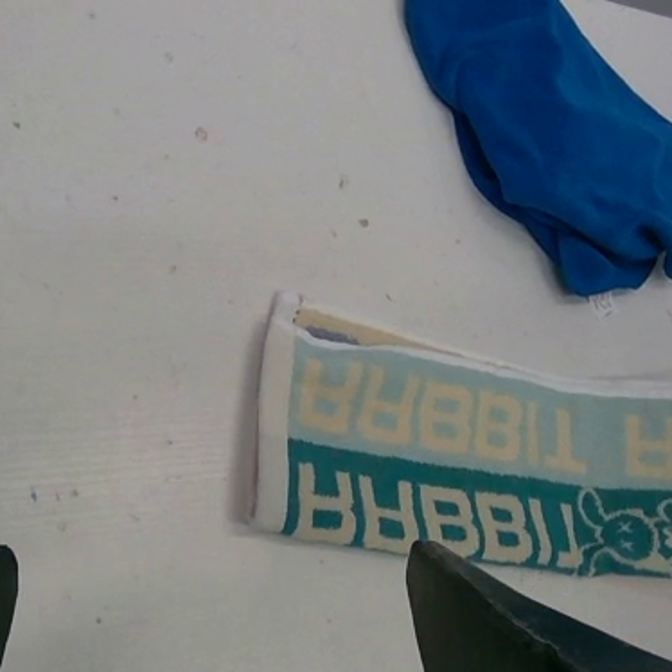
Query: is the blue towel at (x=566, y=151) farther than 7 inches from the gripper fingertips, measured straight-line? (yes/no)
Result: yes
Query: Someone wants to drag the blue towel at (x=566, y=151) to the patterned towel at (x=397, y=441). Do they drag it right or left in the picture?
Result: left
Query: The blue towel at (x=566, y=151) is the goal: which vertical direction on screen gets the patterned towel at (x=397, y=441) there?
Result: up
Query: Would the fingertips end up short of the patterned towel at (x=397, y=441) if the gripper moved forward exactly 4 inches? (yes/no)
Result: yes
